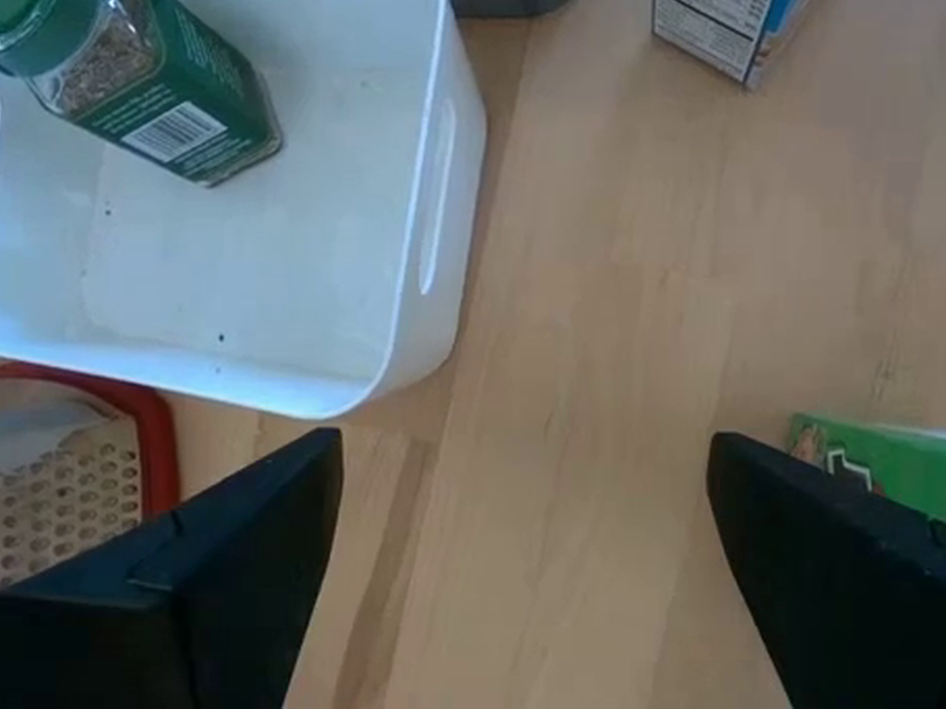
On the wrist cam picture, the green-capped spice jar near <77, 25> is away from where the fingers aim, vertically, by 0.075 meters up.
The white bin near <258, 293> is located 0.198 meters from the end effector's fingertips.
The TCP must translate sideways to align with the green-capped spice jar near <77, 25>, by 0.118 meters left.
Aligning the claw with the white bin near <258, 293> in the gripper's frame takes 0.095 meters left and 0.021 meters down.
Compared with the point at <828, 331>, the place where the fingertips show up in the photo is lower.
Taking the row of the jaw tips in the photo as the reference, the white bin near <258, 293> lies above it.
